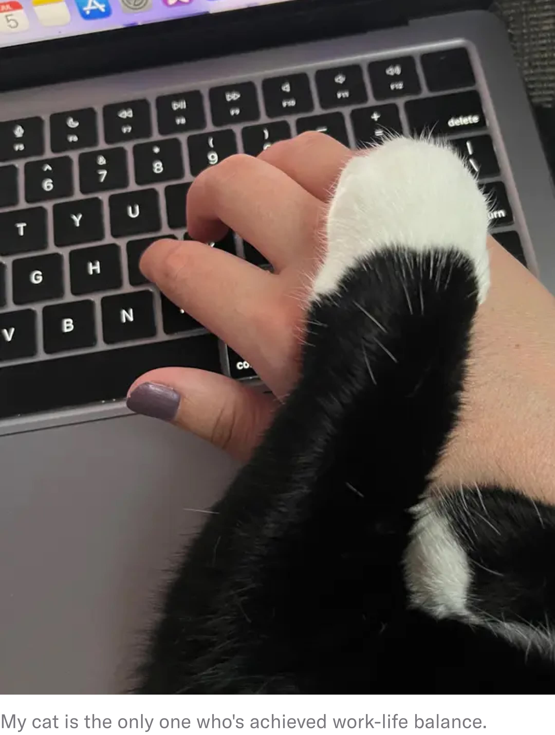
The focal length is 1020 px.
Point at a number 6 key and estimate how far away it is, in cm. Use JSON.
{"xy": [48, 179], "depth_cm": 35.0}
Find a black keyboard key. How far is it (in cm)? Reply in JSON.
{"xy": [446, 114], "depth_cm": 35.1}
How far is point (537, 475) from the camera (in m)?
0.30
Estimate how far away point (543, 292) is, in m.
0.33
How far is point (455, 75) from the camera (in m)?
0.36
